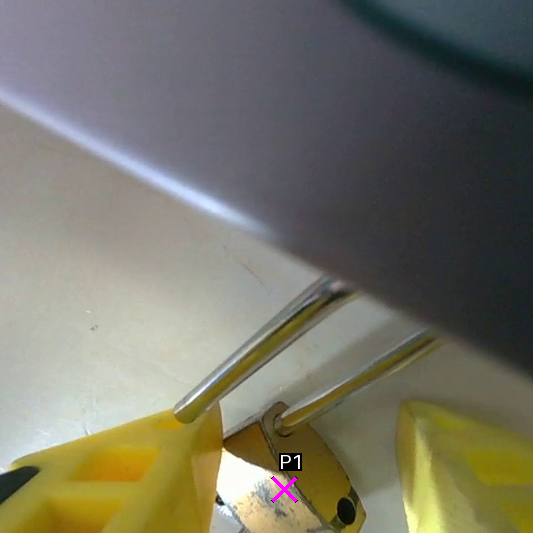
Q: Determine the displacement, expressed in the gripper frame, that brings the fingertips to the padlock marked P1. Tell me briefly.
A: I'd say 0.005 m left, 0.010 m down and 0.009 m back.
